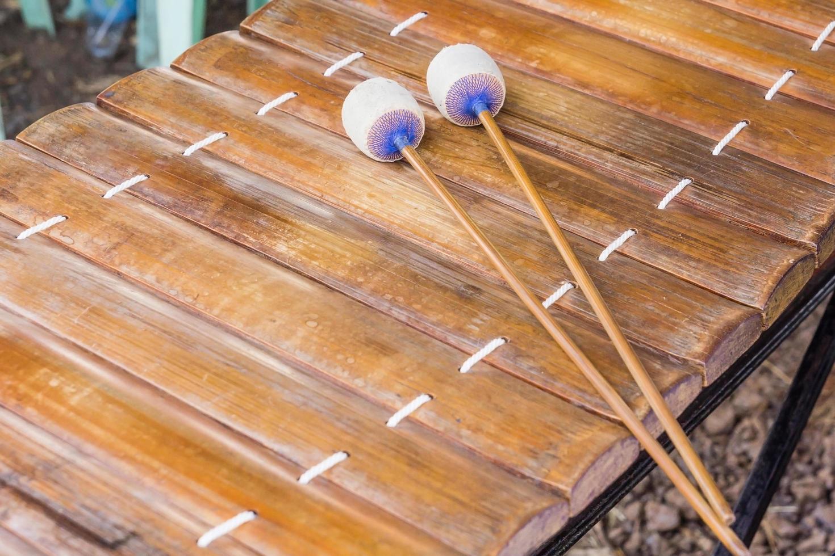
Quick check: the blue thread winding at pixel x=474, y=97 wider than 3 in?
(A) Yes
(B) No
(B)
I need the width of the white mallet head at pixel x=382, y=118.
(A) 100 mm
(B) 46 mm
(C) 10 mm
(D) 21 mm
(B)
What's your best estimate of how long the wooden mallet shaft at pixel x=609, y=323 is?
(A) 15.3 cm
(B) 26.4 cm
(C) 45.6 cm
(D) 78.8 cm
(B)
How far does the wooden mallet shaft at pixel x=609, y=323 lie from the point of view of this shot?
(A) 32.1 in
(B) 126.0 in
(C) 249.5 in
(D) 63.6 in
(A)
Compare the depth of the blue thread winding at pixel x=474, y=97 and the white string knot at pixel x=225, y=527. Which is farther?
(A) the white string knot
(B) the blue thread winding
(B)
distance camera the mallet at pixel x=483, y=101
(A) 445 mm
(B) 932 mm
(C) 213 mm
(B)
